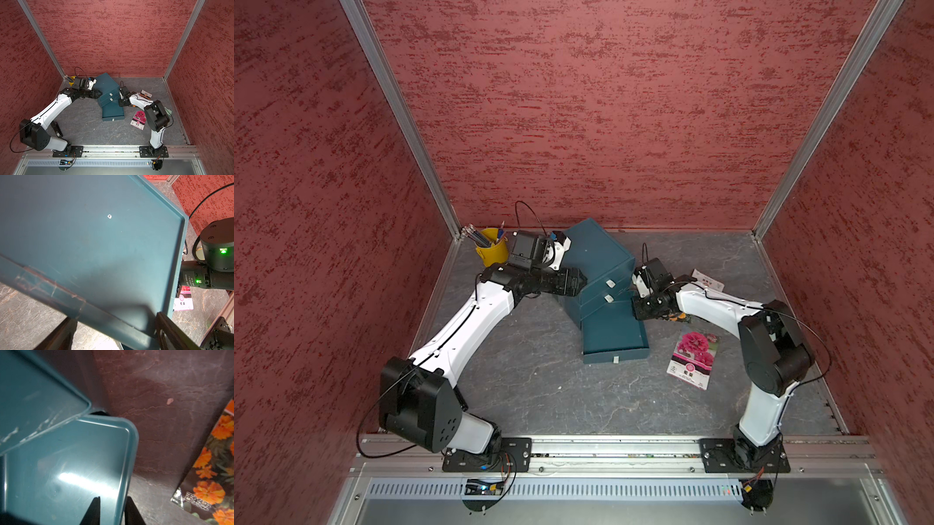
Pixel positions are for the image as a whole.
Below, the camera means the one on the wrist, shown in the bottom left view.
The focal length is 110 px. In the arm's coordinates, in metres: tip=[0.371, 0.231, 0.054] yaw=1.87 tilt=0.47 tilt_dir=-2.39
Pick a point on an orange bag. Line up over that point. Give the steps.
Orange bag: pixel (232, 465)
Spot straight below the gripper: (118, 484)
Offset right in the image ~ 0.115 m
Offset up in the image ~ 0.029 m
Image right, in the arm's axes = (cos(yaw), sin(yaw)) = (cos(1.87), sin(1.87)) = (-0.295, 0.956)
Image up, in the arm's axes = (-sin(yaw), cos(yaw)) = (-0.956, -0.295)
Move = offset right * image right + offset up * image up = 0.115 * (-0.295, 0.956) + 0.029 * (-0.956, -0.295) = (-0.062, 0.101) m
Target = tip + move = (0.371, 0.231) + (-0.062, 0.101) = (0.309, 0.332) m
Length of the move = sqrt((-0.062)**2 + 0.101**2) = 0.119 m
Lined up before moving (within 0.02 m)? 0.119 >= 0.02, so no
